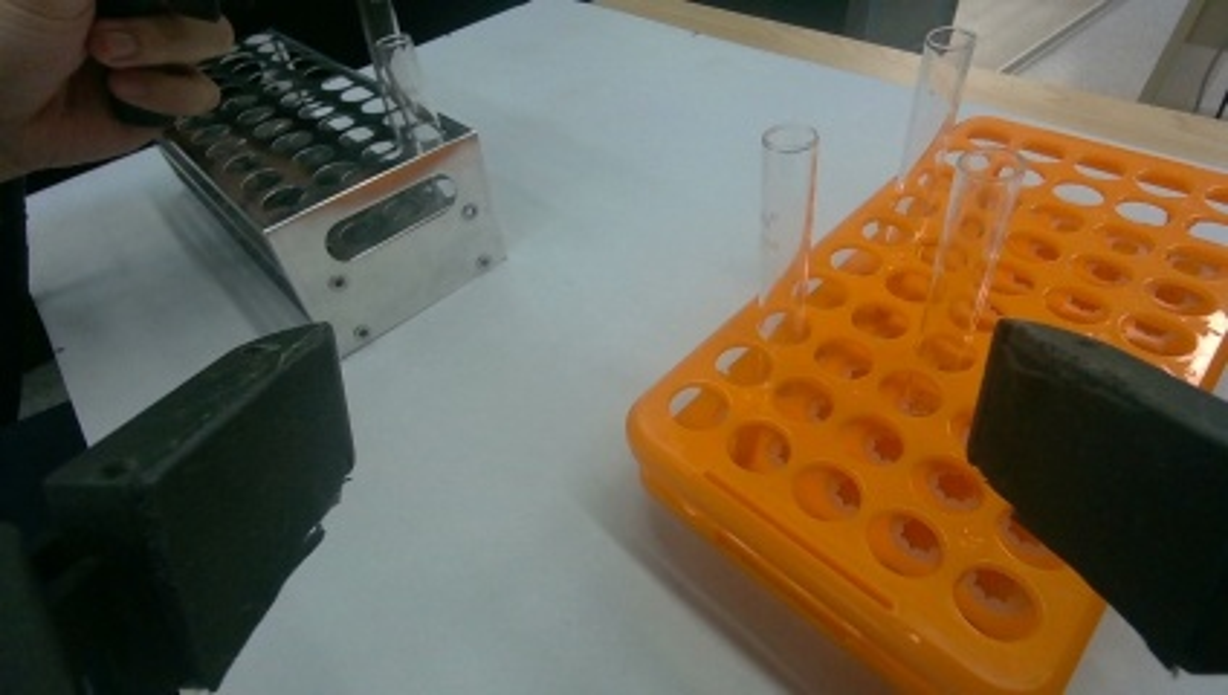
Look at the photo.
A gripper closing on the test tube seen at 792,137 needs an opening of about 0.6 inches.
